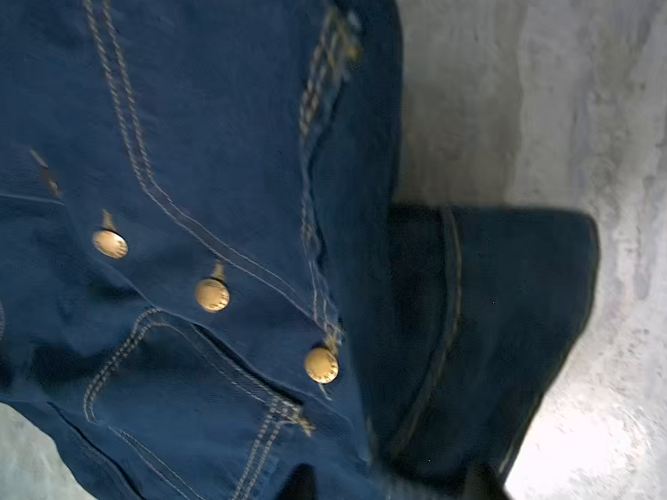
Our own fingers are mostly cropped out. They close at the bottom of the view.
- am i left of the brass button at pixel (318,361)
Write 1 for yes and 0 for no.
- 0
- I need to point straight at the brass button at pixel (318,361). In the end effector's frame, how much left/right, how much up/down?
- Move the gripper 2.8 cm left and 2.9 cm down.
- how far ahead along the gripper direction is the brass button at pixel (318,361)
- The brass button at pixel (318,361): 8.2 cm.
